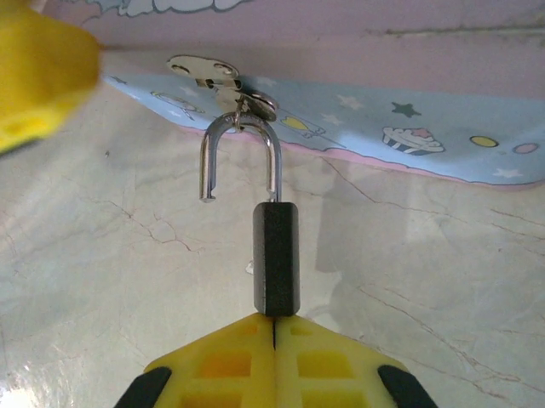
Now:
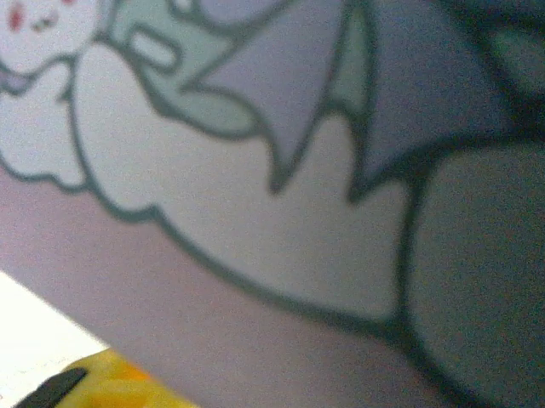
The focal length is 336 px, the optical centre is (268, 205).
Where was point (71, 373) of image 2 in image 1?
on the gripper
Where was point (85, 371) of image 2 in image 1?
on the gripper
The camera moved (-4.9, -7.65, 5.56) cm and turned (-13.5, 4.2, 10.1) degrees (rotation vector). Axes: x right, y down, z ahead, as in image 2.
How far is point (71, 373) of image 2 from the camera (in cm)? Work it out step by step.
Same point in image 1: it moves with the camera, so can't triangulate
Depth ≈ 6.3 cm
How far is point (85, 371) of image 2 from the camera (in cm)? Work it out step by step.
Same point in image 1: it moves with the camera, so can't triangulate
Depth ≈ 6.3 cm
